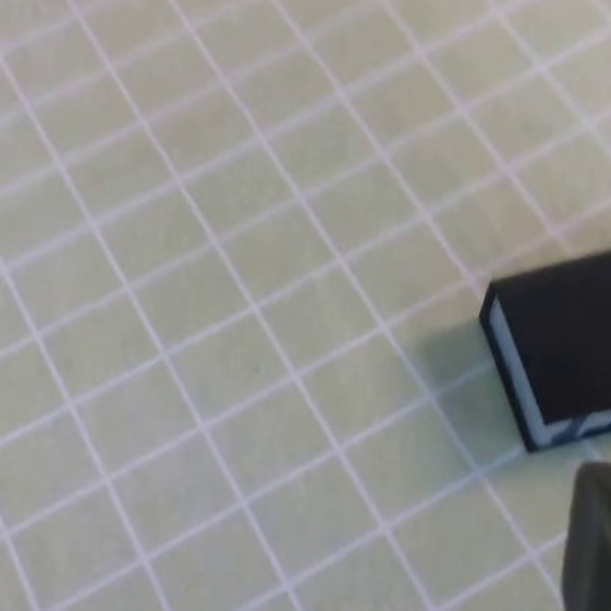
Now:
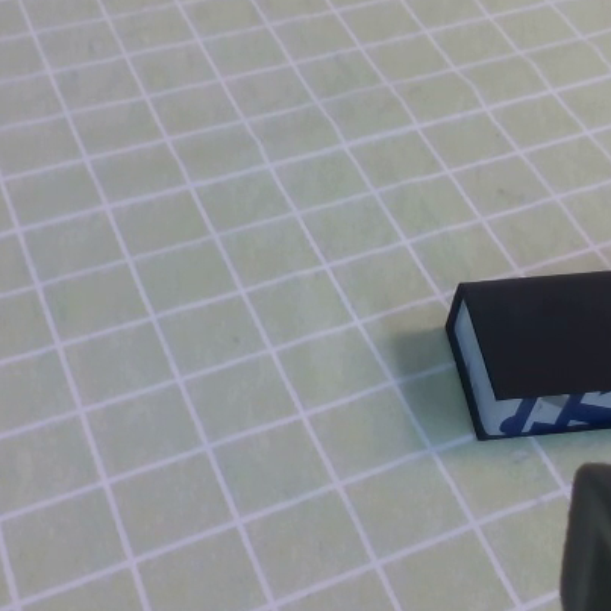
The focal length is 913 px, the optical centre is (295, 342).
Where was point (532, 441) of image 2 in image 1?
[587, 445]
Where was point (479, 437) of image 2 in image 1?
[529, 449]
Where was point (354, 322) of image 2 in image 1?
[379, 326]
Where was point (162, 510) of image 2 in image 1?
[207, 580]
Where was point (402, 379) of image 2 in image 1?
[439, 391]
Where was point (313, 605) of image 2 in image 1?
out of view
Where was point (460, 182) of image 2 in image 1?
[480, 123]
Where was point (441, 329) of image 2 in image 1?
[475, 321]
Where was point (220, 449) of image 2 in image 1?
[257, 503]
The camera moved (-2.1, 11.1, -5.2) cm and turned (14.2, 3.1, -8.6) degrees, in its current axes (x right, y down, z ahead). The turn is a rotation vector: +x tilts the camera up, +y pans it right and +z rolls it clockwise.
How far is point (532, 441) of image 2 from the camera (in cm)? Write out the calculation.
Match in image 1: (587, 445)
Lens distortion: small
Corrected for the turn = (587, 445) rotated by (-14.2, -3.1, 8.6) degrees = (514, 724)
Disparity in y = 724 − 441 = 283 px
Pixels from centre = 724 − 342 = 382 px
Depth = (focal length × move down − pixels from centre × move ahead) / disparity = (913 × 11.1 − 382 × (-5.2)) / 283 = (10134.3 − (-1986.4)) / 283 = 12120.7 / 283 = 42.8 cm
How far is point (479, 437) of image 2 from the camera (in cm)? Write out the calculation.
Match in image 1: (529, 449)
Lens distortion: small
Corrected for the turn = (529, 449) rotated by (-14.2, -3.1, 8.6) degrees = (454, 720)
Disparity in y = 720 − 437 = 283 px
Pixels from centre = 720 − 342 = 378 px
Depth = (focal length × move down − pixels from centre × move ahead) / disparity = (913 × 11.1 − 378 × (-5.2)) / 283 = (10134.3 − (-1965.6)) / 283 = 12099.9 / 283 = 42.8 cm
